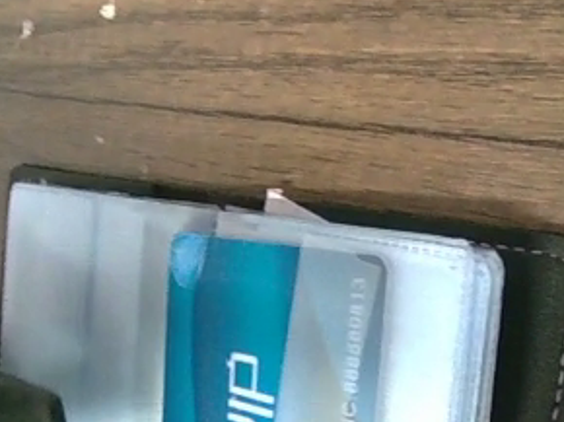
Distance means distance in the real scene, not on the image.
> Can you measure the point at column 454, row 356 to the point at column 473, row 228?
23 mm.
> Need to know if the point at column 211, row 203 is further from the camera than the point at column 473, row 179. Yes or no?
Yes.
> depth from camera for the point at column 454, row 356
117 mm.
